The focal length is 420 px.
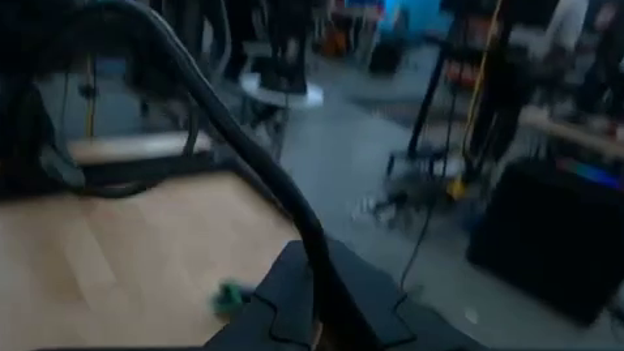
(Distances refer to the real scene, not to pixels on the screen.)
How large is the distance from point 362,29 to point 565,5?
334.6 centimetres

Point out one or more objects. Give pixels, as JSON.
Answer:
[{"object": "cord", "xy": [327, 270]}]

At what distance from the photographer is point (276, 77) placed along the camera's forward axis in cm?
206.3

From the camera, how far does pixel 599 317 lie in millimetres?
2151

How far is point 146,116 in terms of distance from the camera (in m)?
3.184

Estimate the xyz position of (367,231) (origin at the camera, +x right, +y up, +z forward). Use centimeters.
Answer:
(30.7, -31.7, 242.0)

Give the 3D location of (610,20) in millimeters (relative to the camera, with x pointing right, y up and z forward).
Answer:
(2722, 1423, 4138)

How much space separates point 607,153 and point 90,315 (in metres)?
2.403

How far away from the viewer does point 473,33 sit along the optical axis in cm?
271.2

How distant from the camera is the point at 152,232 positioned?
615 mm

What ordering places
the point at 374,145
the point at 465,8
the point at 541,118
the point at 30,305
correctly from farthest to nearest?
the point at 374,145 > the point at 465,8 > the point at 541,118 > the point at 30,305

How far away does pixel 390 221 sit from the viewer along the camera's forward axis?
256.6 cm

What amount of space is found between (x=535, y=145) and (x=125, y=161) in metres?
2.428

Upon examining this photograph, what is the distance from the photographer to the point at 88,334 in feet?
1.413

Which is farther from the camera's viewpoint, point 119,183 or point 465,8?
point 465,8

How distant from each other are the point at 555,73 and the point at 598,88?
0.238 meters

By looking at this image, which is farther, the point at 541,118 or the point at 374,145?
the point at 374,145

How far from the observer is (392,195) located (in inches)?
114.66
